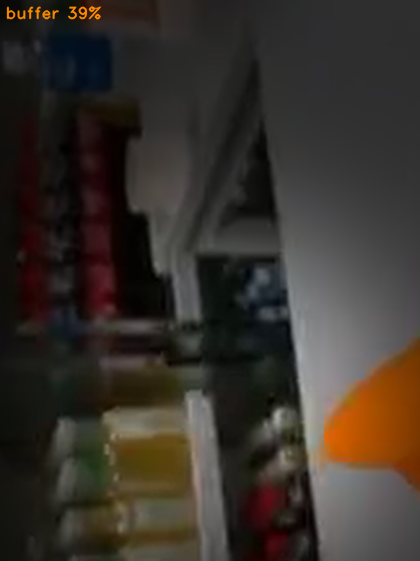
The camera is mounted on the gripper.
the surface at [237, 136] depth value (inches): 41.1
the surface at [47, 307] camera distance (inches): 57.6
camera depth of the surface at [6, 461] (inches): 63.4
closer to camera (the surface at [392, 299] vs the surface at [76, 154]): surface at [392, 299]
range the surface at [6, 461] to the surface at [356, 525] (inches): 47.0
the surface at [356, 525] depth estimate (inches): 20.8
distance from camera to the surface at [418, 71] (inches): 18.2
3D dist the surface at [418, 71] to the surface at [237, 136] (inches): 23.2
